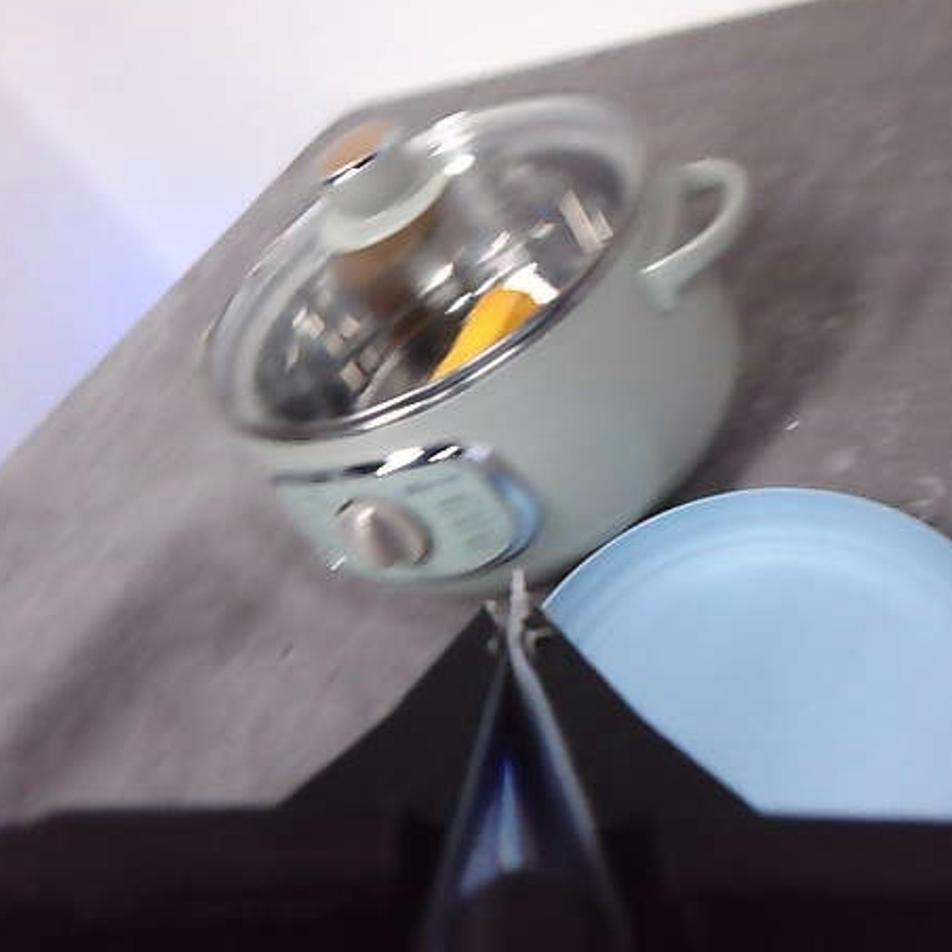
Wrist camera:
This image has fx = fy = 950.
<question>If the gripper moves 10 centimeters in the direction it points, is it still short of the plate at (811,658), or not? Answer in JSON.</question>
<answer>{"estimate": true}</answer>
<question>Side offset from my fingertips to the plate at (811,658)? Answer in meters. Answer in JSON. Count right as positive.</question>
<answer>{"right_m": 0.116}</answer>
